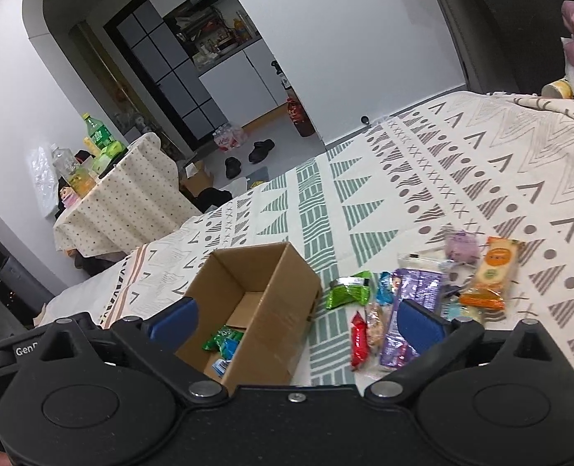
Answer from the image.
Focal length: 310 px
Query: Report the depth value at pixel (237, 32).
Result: ~253.7 cm
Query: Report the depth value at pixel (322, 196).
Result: ~59.1 cm
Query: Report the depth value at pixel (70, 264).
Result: ~155.7 cm
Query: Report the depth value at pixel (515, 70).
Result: ~46.9 cm
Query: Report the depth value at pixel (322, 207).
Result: ~56.6 cm
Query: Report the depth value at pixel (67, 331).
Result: ~7.2 cm
